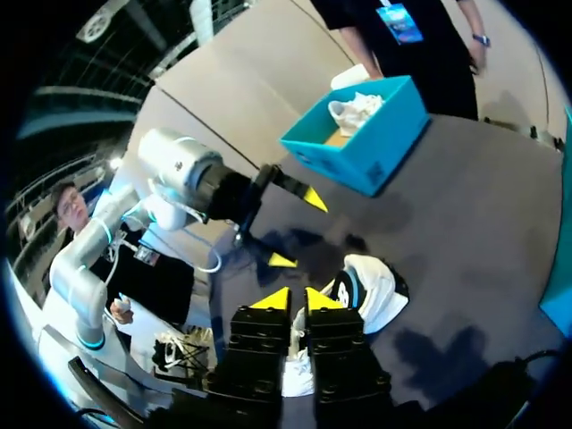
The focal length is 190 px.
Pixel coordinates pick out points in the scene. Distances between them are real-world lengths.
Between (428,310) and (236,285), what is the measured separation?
54.3 cm

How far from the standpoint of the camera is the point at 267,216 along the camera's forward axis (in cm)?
66.9

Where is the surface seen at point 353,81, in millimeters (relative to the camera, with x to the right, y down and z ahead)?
(473, -1194, 1259)

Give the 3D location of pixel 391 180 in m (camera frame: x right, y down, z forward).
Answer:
(0.204, -0.088, 0.376)

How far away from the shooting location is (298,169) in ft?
2.308

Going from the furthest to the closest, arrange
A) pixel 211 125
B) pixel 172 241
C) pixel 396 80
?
pixel 172 241, pixel 211 125, pixel 396 80

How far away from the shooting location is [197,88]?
1.090 metres

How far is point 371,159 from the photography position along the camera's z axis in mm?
343

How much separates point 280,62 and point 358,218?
5.590ft

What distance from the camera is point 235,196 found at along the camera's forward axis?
241 millimetres

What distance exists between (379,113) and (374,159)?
98 mm

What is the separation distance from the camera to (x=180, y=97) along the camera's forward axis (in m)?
1.056

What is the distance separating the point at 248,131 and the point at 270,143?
23.5 cm

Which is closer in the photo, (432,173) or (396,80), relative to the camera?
(432,173)

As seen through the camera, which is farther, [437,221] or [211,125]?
[211,125]

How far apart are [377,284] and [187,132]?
5.509 feet

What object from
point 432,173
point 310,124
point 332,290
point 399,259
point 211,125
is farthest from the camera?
point 211,125

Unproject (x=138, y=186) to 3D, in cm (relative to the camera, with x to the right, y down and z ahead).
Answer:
(-166.3, -34.8, 141.3)

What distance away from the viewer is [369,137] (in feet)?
1.044

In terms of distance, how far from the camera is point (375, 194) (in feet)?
1.272

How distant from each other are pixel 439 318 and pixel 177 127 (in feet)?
6.016

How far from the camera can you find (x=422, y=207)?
0.292 m

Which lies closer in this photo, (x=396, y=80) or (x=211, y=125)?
(x=396, y=80)
